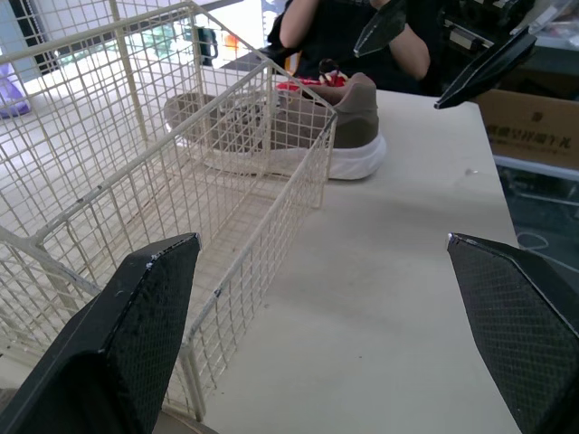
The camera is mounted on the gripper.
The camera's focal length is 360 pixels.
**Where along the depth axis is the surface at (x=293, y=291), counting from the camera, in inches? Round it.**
11 inches

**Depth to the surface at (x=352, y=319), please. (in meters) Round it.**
0.27 meters

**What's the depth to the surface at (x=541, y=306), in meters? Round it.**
0.06 meters

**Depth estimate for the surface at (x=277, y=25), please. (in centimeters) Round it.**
112 centimeters

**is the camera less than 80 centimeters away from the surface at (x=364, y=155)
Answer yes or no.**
Yes

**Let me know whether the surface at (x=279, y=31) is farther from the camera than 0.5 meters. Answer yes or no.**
Yes

